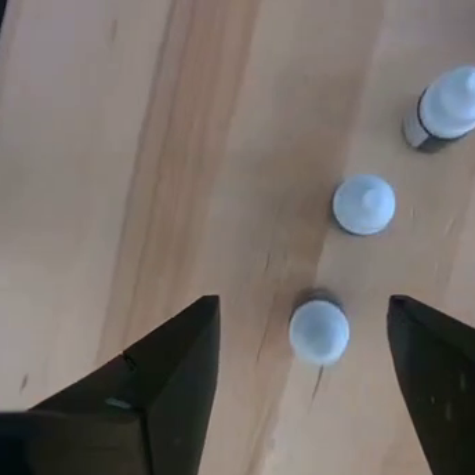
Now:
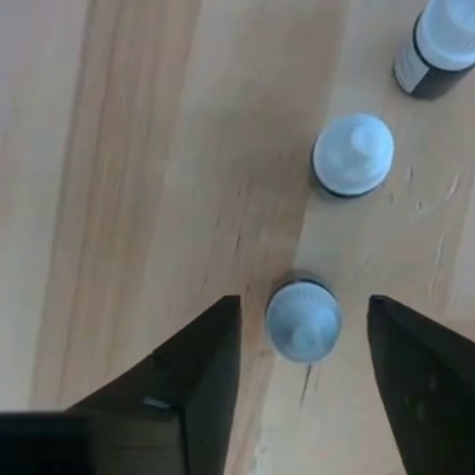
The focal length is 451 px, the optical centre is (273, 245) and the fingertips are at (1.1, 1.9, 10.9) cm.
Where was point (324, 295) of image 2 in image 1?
[337, 313]
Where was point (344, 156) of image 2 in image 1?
[357, 208]
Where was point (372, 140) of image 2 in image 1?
[378, 201]
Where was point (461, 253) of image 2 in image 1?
[453, 282]
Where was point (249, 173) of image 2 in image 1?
[279, 207]
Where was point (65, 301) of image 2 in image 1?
[124, 306]
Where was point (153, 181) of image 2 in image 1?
[200, 213]
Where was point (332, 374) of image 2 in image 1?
[341, 378]
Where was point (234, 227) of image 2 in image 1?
[264, 251]
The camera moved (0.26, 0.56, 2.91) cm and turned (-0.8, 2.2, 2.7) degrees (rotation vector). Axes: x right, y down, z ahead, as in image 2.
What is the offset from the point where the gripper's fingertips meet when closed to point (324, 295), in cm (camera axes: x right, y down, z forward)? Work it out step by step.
In image 1: (337, 313)
Lens distortion: small
Corrected for the turn = (337, 313) rotated by (0.8, -2.2, -2.7) degrees = (322, 304)
Disparity in y = 304 - 295 = 9 px, too small to triangulate
Depth ≈ 9.9 cm
Right of the camera = (x - centre x) · depth / focal length = (324 - 273) · 9.9 / 451 = 1.1 cm
Down from the camera = (y - centre y) · depth / focal length = (295 - 245) · 9.9 / 451 = 1.1 cm
From the fingertips = (right, down, depth) - fingertips = (1.1, 1.1, 9.9) - (1.1, 1.9, 10.9) = (0.0, -0.8, -1.0) cm
Would closing now pinch that exact spot? maybe
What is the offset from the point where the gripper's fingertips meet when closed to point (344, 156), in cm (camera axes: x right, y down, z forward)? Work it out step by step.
In image 1: (357, 208)
Lens distortion: small
Corrected for the turn = (357, 208) rotated by (0.8, -2.2, -2.7) degrees = (337, 198)
Disparity in y = 198 - 156 = 42 px
Pixels from centre = 198 - 245 = -47 px
Depth = (focal length · move down - pixels from centre · move ahead) / disparity = (451 · 0.56 - (-47) · 2.91) / 42 = (252.56 - (-136.77)) / 42 = 389.33 / 42 = 9.3 cm
Right of the camera = (x - centre x) · depth / focal length = (344 - 273) · 9.3 / 451 = 1.5 cm
Down from the camera = (y - centre y) · depth / focal length = (156 - 245) · 9.3 / 451 = -1.8 cm
From the fingertips = (right, down, depth) - fingertips = (1.5, -1.8, 9.3) - (1.1, 1.9, 10.9) = (0.4, -3.7, -1.6) cm
Would closing now pinch that exact spot? no
